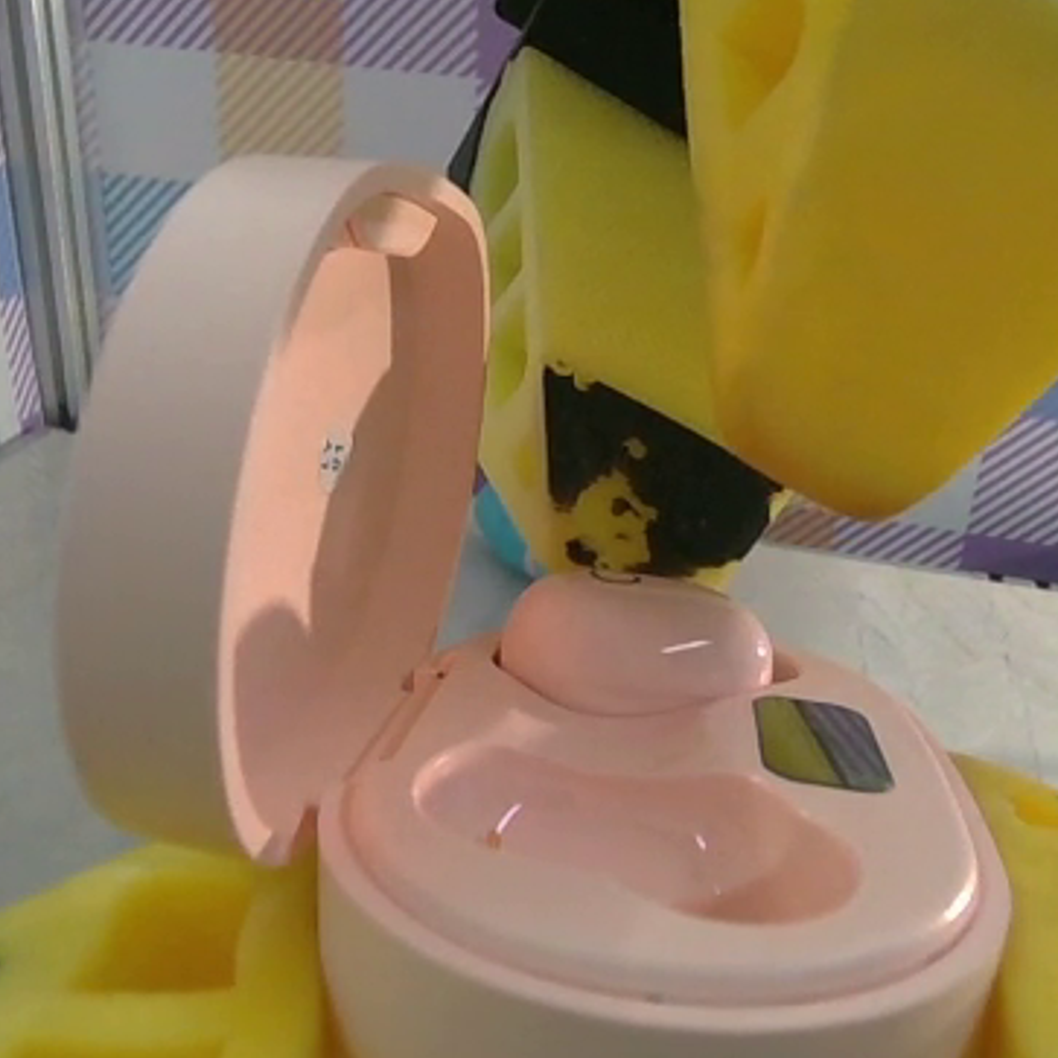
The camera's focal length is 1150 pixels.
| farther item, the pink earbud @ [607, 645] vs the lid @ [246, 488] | The pink earbud |
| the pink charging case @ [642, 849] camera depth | 6.5 centimetres |
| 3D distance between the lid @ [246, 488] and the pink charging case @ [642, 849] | 3.0 centimetres |
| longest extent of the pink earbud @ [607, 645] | 2.0 centimetres |
